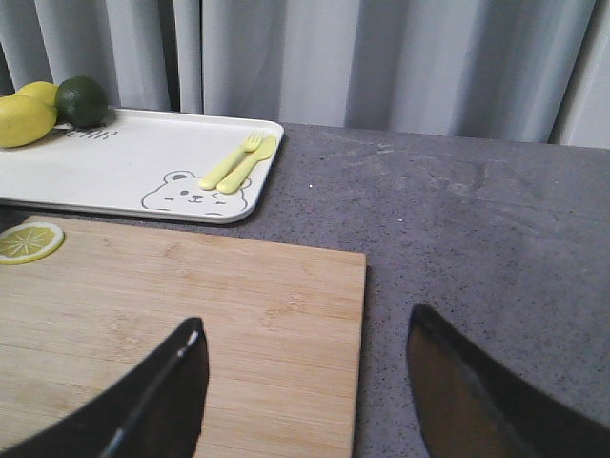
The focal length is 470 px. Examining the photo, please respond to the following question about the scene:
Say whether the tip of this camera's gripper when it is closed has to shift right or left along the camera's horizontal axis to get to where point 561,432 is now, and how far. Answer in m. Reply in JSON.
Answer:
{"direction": "right", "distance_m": 0.032}

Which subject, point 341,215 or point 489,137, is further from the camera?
point 489,137

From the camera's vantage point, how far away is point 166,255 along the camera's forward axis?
1.351 feet

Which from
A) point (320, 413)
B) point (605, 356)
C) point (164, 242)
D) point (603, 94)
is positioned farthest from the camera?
point (603, 94)

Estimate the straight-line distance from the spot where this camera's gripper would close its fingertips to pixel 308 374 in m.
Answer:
0.205

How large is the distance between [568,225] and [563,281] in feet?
0.343

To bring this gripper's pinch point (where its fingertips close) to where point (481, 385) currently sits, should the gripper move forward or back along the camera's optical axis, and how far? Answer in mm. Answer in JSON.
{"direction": "back", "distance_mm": 39}

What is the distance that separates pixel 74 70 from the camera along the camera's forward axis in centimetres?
75.6

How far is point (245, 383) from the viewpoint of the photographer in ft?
0.994

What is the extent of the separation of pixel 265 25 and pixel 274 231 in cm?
37.3

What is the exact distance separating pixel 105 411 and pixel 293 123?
0.672 m

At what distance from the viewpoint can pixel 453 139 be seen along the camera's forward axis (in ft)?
2.244

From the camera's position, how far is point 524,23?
2.107 feet

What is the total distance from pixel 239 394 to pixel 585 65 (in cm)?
62.3

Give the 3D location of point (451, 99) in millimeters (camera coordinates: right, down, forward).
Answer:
(218, -173, 690)

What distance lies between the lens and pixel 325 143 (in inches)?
26.10

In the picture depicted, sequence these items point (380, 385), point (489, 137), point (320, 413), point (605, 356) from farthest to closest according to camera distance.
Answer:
point (489, 137)
point (605, 356)
point (380, 385)
point (320, 413)

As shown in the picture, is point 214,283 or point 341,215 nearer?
point 214,283

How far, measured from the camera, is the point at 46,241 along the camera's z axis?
1.368 feet

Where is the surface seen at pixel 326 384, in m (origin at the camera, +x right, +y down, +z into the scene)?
(0.016, 0.107, 0.304)

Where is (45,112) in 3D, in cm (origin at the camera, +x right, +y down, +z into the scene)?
(-33.1, -13.6, 61.1)

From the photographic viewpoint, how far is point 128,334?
0.336 m

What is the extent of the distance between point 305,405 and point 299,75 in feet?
1.798

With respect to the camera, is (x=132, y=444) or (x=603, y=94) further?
(x=603, y=94)

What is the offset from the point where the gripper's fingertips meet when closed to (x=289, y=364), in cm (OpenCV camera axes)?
(-1.2, 6.6, 19.9)

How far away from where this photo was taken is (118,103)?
0.785 m

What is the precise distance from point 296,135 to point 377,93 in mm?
145
